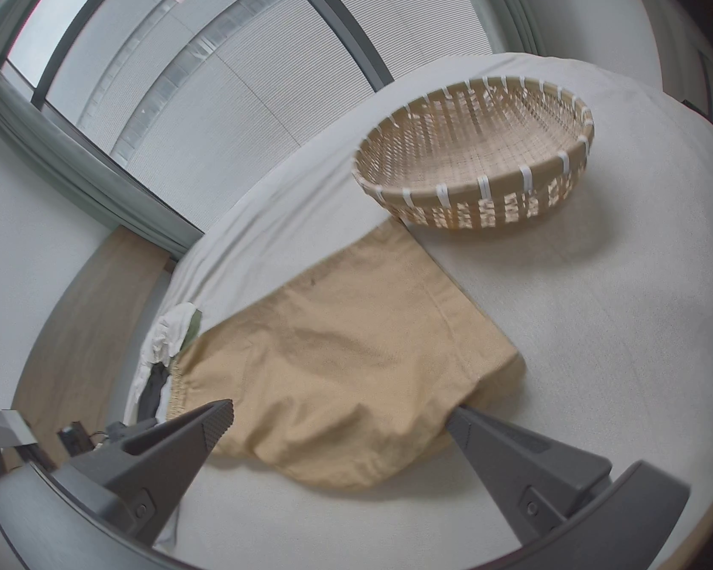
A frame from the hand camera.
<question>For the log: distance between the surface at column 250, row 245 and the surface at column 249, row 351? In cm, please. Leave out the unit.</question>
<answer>34.0</answer>
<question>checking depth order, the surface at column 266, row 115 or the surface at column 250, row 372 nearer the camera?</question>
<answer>surface at column 250, row 372</answer>
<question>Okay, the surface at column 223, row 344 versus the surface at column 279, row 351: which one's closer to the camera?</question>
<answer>surface at column 279, row 351</answer>
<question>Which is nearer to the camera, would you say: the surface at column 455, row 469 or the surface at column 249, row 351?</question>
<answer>surface at column 455, row 469</answer>
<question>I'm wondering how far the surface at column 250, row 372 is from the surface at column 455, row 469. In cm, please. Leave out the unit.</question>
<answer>24.9</answer>
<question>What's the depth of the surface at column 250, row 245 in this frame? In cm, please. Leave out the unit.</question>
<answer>53.0</answer>
